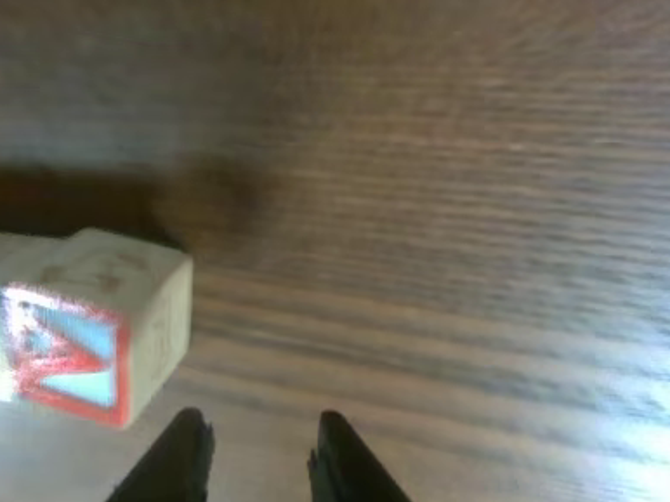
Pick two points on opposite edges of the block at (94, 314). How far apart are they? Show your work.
Physical size ~ 4.3 cm
Opposite edges: (69, 410), (116, 234)
Size in pixels = sqrt((116 - 69)**2 + (410 - 234)**2) = 182 px
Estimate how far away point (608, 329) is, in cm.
11.5
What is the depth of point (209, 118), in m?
0.124
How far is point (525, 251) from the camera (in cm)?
11.4
